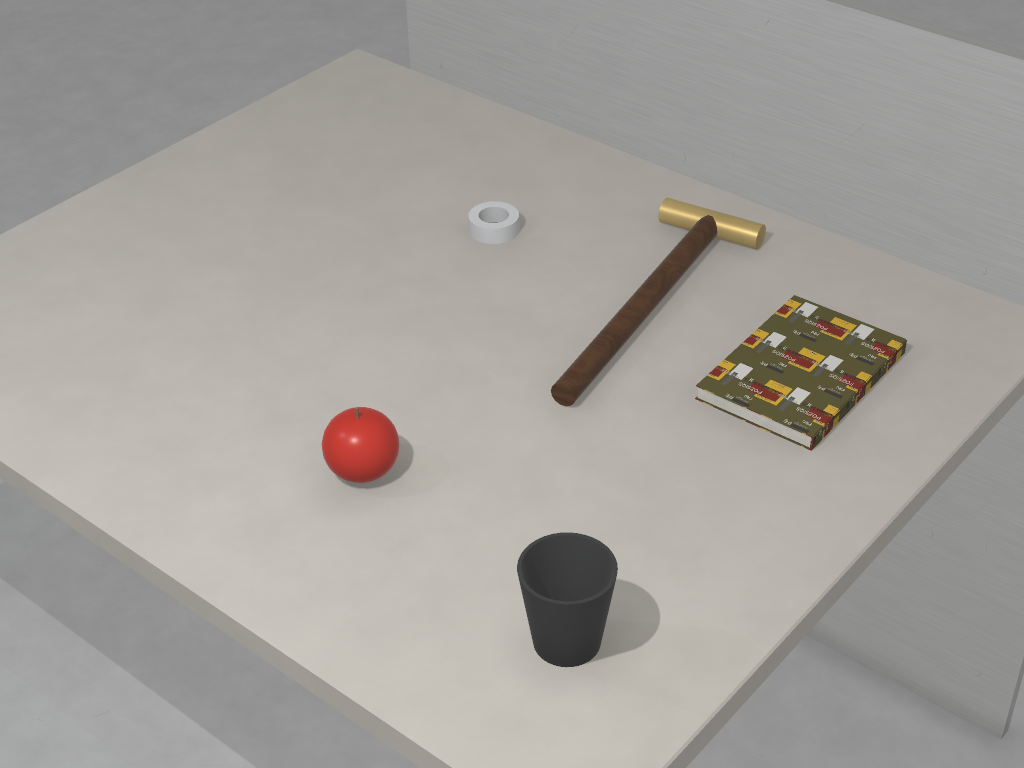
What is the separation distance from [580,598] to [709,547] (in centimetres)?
13.5

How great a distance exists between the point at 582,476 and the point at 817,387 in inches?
9.34

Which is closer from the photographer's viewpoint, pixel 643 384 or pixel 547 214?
pixel 643 384

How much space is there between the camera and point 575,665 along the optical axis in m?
1.196

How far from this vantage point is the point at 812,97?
5.640 feet

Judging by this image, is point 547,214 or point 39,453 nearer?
point 39,453

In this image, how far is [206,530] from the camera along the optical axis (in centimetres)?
132.1

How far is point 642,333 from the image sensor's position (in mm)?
1524

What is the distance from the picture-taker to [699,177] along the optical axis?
1884mm

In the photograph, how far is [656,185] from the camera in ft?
5.694

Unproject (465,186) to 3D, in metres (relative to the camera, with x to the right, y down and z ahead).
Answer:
(-0.051, -0.217, 1.741)

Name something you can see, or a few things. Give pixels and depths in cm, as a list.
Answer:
- cup (567,579): 121.5 cm
- hammer (656,287): 154.3 cm

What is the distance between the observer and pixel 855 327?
1.499 m

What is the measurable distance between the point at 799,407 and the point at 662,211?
336 millimetres

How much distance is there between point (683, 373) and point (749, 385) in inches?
2.75

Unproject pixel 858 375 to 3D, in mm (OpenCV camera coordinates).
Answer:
(316, -8, 1442)

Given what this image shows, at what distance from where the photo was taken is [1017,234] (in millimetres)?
1637

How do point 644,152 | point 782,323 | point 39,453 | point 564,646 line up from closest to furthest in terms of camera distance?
point 564,646 < point 39,453 < point 782,323 < point 644,152
